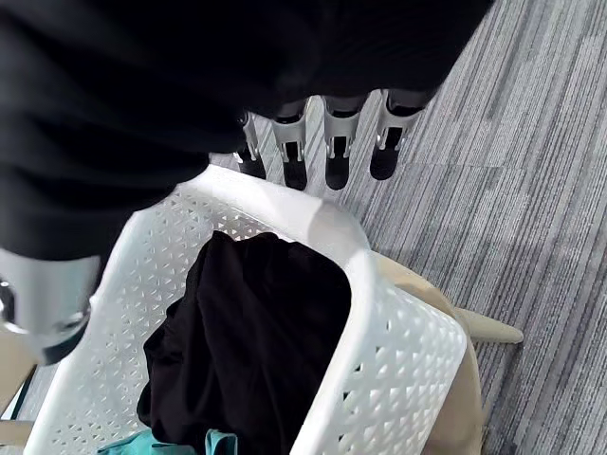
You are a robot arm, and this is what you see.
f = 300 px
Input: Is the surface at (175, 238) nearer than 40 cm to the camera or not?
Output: Yes
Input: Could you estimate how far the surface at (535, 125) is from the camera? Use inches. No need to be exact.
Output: 19 in
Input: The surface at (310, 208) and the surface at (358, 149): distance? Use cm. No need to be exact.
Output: 59 cm
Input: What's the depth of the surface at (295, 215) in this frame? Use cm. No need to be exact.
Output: 15 cm
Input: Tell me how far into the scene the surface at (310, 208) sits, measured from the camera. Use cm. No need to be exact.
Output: 14 cm
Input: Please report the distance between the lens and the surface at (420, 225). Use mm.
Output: 550 mm
